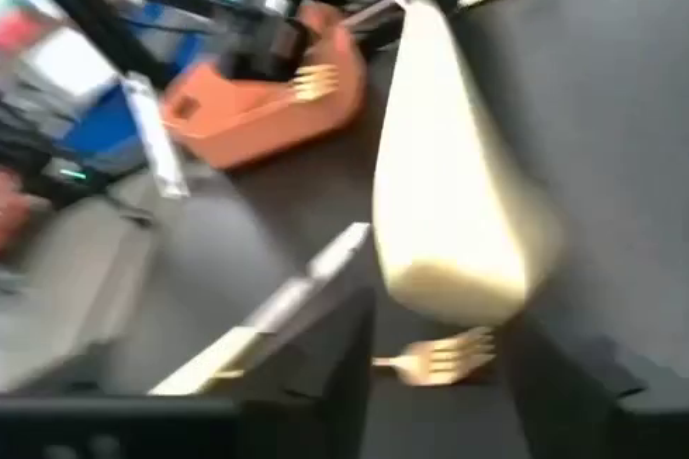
Operator: Is the gold fork at (x=435, y=363) less than 300 mm away from the gripper tips or not? Format: JSON
Robot: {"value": true}
